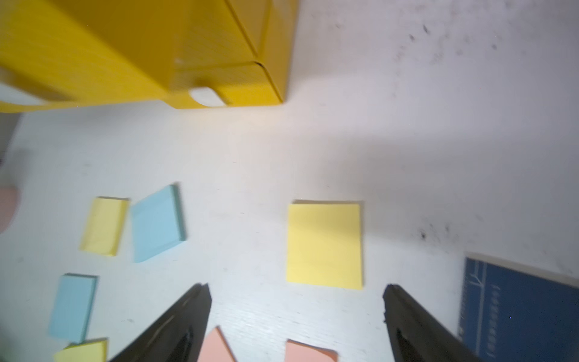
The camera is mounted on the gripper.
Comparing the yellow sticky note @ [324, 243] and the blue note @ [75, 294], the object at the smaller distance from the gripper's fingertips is the yellow sticky note.
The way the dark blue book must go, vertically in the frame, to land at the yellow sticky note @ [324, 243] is up.
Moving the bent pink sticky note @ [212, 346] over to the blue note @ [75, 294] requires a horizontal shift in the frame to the left.
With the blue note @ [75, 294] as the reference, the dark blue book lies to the right in the picture.
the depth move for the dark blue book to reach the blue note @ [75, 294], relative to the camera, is farther
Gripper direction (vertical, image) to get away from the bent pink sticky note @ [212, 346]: up.
